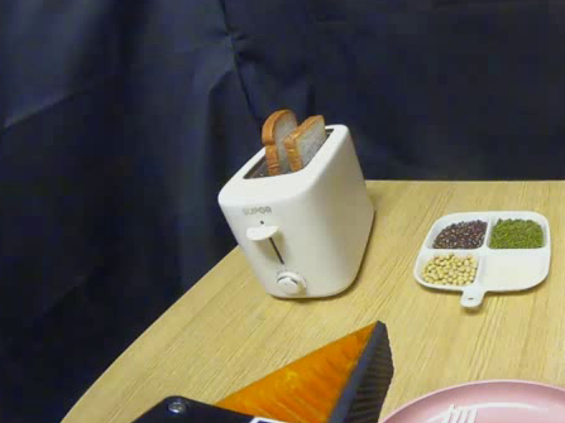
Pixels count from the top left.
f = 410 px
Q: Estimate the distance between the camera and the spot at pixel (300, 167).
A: 46.6 centimetres
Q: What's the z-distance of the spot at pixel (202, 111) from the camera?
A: 95.0 centimetres
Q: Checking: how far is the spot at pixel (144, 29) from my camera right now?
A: 85.4 centimetres
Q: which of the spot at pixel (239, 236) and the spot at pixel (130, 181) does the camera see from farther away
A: The spot at pixel (130, 181)
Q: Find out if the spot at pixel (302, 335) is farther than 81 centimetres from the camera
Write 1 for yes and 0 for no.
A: 0
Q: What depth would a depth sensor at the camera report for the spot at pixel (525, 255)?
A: 40.7 centimetres
